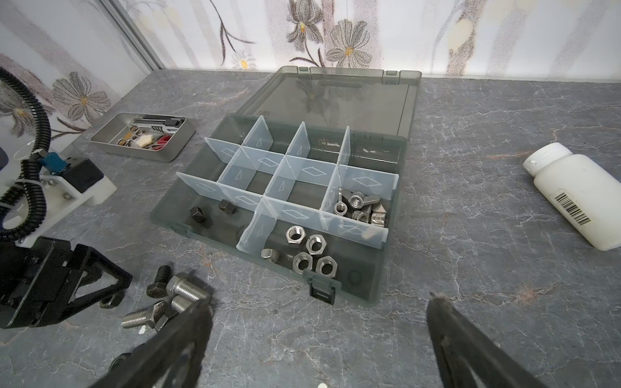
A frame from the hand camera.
The gripper stays where it is. In which sideways direction in the picture should the black hex nut seen at 227,206 be moved to line up with it?
right
Is the direct distance between the dark grey organizer box seen at 283,174 and the gripper's fingertips over 9.6 cm? Answer yes or no.
yes
Compared with the black hex nut seen at 227,206, is the white bottle seen at 553,166 on the right or the left in the picture?
right
